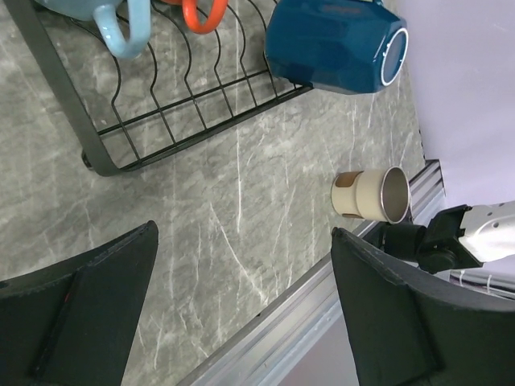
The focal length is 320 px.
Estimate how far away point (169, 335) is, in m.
0.30
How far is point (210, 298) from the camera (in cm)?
33.1
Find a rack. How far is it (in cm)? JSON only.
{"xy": [140, 110], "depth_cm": 28.3}
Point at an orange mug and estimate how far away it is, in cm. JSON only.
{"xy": [217, 16], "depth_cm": 24.6}
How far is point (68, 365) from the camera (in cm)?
8.1
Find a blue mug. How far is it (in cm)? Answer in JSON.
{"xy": [340, 46], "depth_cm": 26.1}
